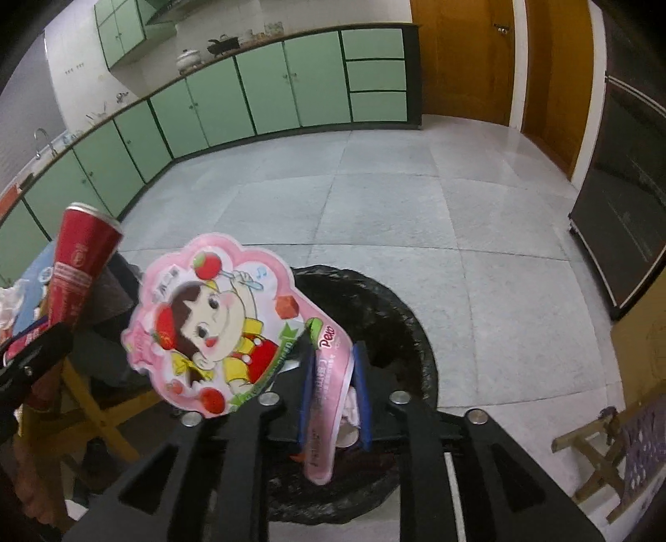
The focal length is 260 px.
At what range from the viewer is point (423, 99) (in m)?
1.646

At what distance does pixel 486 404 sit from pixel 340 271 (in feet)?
1.529

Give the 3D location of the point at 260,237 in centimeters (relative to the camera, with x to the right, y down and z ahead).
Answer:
(-27.8, -17.7, 93.4)

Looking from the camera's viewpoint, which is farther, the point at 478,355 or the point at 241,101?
the point at 241,101

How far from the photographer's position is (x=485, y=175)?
3.410 ft

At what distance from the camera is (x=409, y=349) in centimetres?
29.8

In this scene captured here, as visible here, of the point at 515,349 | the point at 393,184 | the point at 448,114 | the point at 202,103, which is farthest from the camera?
the point at 448,114

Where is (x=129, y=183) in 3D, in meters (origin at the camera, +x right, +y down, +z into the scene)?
(-1.613, -0.792, 1.422)

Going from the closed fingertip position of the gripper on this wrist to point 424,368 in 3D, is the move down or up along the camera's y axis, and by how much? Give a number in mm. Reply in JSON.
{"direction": "down", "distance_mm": 59}

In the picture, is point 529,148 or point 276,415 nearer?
point 276,415

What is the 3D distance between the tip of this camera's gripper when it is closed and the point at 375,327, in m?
0.222

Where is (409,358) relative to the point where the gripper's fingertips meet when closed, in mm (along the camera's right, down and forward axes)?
(93, 55, 169)

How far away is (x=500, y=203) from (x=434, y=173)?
353 mm

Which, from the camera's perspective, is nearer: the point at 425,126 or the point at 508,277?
the point at 508,277

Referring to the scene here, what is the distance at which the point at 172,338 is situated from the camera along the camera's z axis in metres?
0.122

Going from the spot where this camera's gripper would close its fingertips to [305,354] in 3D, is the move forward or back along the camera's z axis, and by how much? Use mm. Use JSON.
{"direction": "back", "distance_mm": 24}

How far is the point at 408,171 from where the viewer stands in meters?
1.105

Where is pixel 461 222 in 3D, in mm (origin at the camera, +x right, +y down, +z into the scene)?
(471, -225, 839)

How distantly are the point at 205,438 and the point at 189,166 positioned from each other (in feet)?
7.386

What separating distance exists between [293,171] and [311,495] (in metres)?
1.336

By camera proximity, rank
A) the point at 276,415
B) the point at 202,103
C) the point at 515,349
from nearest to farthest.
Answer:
the point at 276,415, the point at 515,349, the point at 202,103

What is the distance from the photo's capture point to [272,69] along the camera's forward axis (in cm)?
121.5

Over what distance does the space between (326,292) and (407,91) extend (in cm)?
158.8

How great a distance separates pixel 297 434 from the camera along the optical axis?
0.068m

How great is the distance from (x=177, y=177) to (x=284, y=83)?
3.533 ft

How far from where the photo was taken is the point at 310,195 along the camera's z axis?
3.490 ft

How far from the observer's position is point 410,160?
117.5cm
